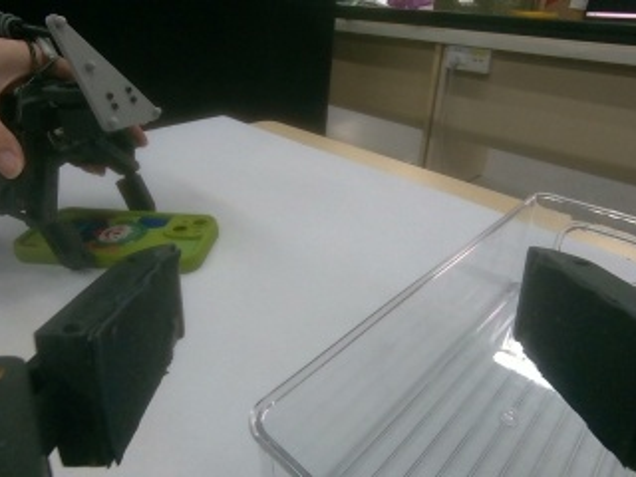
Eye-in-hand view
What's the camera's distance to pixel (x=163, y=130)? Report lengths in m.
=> About 0.639 m
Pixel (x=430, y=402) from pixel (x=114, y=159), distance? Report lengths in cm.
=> About 29.4 cm
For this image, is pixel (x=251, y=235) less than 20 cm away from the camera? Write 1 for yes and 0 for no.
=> 0
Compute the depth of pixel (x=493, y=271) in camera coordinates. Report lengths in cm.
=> About 26.9 cm
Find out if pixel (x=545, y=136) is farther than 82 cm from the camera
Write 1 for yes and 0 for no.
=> 1
